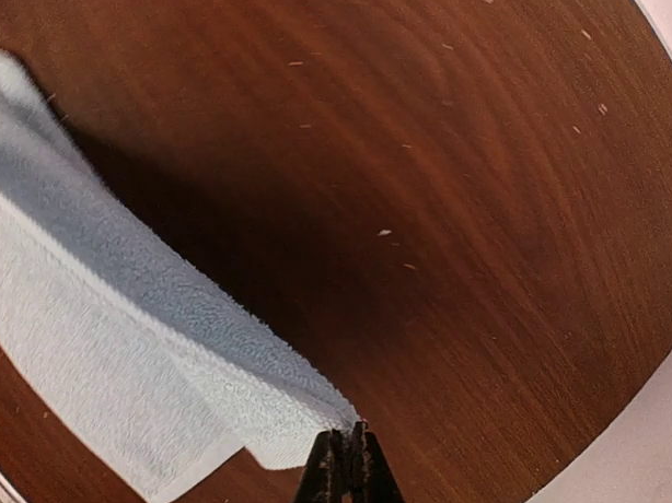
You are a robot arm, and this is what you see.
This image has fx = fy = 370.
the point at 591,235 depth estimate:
0.21 meters
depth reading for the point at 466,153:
0.20 meters
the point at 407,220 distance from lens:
0.20 meters
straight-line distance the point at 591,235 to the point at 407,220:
0.14 meters
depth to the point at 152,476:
0.20 meters
